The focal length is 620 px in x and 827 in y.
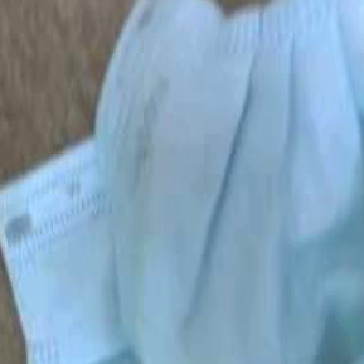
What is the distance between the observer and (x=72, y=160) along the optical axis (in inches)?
6.77

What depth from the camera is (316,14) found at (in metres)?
0.148

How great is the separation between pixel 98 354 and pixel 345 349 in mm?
61

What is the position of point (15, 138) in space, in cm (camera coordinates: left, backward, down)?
(4.9, -17.8, -1.0)

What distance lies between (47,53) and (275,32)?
6.9 centimetres

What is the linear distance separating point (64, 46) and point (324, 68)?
0.077m

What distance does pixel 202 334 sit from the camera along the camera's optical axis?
0.486 ft

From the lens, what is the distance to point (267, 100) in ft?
0.493

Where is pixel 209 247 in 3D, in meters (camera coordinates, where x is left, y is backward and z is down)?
(-0.006, -0.150, 0.011)

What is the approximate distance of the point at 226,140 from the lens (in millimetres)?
151

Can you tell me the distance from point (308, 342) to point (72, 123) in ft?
0.259

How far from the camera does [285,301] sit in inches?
5.67

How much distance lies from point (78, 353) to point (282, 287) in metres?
0.056

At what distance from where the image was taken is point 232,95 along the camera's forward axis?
0.152 metres

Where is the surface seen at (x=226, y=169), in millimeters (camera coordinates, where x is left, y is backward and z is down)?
(-10, -151, -3)

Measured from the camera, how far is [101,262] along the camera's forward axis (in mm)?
165

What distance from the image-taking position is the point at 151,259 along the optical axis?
0.154 metres

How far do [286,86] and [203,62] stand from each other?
22 mm
